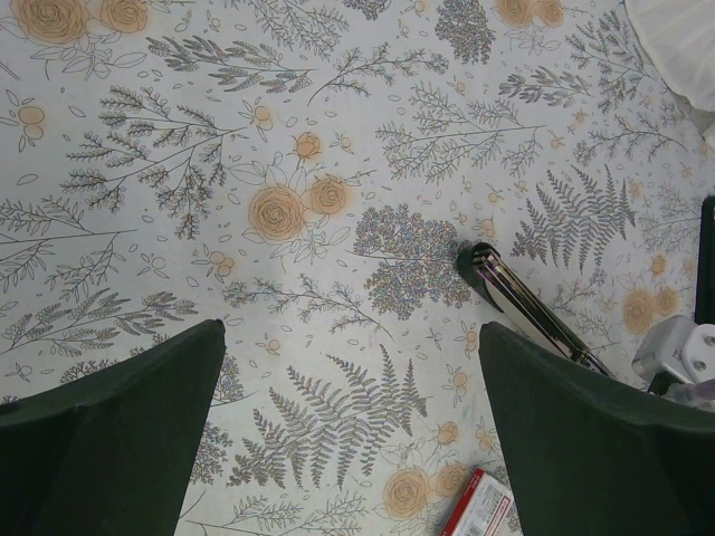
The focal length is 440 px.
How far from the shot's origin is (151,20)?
28.3cm

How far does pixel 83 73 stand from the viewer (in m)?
0.269

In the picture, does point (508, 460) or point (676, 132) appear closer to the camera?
point (508, 460)

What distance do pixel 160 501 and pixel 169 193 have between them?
225 millimetres

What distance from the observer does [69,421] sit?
0.230 ft

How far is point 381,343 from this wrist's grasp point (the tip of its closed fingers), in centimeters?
18.9

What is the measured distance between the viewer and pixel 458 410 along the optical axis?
356 mm

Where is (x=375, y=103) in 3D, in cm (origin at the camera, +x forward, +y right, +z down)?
(33.6, 1.2, -13.2)

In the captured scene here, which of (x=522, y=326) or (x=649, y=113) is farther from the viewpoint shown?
(x=649, y=113)

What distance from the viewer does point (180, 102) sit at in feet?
0.944

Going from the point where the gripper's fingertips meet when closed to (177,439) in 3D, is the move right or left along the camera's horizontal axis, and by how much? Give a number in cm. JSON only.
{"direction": "left", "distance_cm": 4.3}

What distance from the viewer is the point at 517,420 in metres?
0.114

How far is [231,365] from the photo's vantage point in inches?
11.65

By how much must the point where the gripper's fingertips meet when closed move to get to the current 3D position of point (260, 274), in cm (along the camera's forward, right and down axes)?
(15.5, -6.6, -1.8)

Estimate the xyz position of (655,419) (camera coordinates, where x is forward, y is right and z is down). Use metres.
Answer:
(0.067, 0.046, 0.023)

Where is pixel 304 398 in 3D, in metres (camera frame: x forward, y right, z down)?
(0.313, -0.040, 0.090)

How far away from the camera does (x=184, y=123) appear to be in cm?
28.9

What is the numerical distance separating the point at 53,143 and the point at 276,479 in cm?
26.3

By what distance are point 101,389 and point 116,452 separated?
1.3 centimetres

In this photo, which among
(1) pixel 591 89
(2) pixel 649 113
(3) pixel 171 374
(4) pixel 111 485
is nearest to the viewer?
(4) pixel 111 485

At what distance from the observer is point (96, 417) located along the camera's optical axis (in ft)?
0.254

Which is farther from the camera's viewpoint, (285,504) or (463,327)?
(463,327)

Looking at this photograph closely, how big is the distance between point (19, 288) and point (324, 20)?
0.274m

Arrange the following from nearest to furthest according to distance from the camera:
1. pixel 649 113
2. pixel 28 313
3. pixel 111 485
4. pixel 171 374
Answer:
pixel 111 485 → pixel 171 374 → pixel 28 313 → pixel 649 113

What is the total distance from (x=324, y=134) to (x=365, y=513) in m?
0.287

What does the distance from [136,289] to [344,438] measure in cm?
17.9

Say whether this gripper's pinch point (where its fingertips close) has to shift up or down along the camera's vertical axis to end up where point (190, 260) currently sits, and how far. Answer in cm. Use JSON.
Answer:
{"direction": "up", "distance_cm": 2.7}
